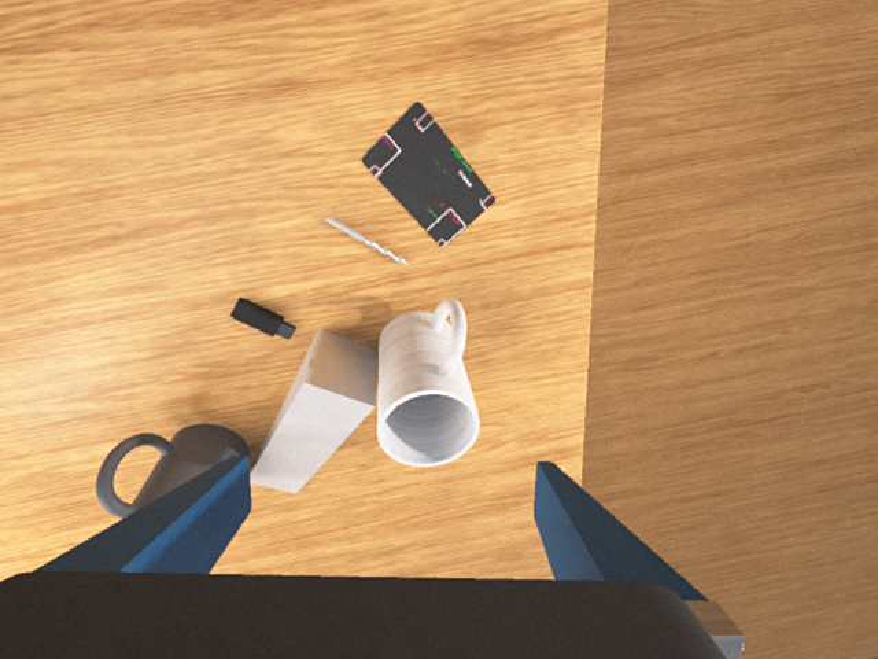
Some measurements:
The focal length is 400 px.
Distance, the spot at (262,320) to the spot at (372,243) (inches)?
4.2 in
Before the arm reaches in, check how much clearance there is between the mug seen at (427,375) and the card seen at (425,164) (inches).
1.6 in
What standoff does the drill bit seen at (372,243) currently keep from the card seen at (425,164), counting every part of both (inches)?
1.1 in
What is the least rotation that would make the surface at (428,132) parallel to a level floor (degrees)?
0 deg
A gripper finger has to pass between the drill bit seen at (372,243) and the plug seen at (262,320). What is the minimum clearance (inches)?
3.4 in
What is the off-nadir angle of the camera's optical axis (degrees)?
31 deg
